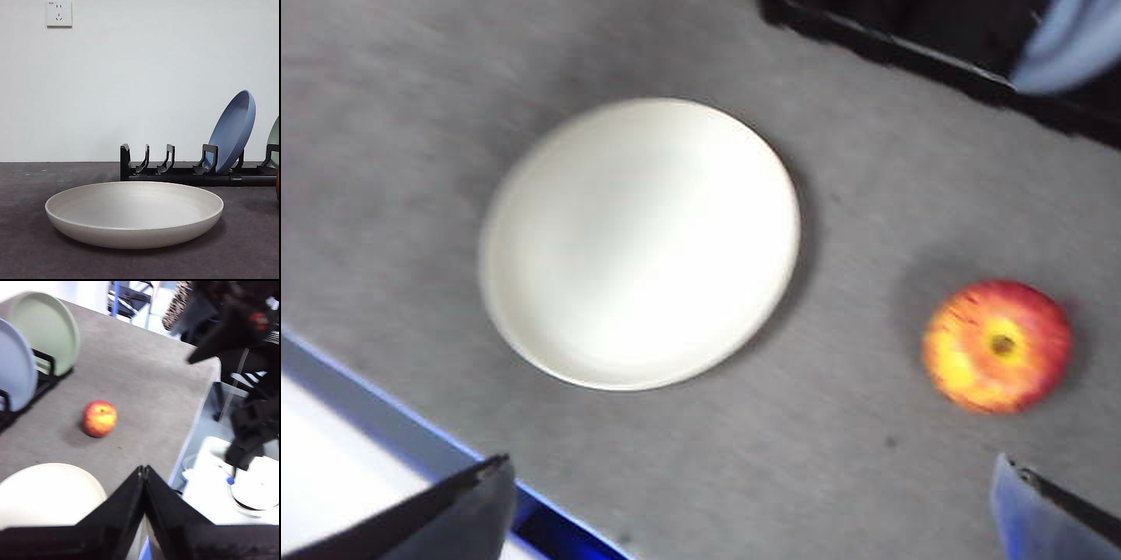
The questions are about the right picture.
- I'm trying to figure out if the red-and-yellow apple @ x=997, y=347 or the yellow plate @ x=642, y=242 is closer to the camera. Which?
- The red-and-yellow apple.
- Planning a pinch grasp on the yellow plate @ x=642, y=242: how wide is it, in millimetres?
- 211 millimetres.
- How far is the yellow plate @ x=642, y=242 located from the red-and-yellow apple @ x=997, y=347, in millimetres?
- 239 millimetres.
